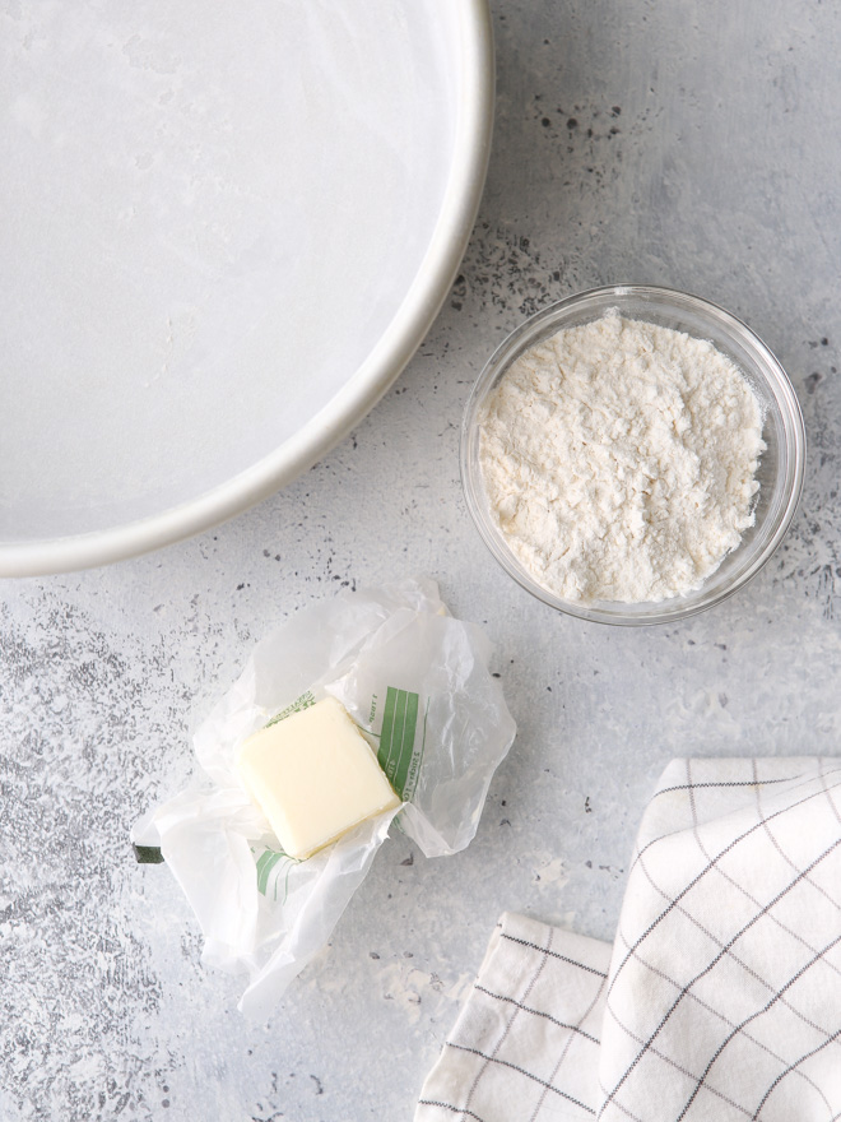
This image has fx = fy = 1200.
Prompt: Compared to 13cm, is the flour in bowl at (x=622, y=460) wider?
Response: No.

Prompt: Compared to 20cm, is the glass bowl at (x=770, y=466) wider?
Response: No.

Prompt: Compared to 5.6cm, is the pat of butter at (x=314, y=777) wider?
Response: No.

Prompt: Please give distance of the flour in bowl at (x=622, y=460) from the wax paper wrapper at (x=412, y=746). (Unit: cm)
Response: Approximately 9.6cm.

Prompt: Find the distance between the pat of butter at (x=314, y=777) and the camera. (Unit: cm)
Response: Approximately 31.2cm.

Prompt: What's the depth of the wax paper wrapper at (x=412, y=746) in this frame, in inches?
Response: Approximately 13.0in.

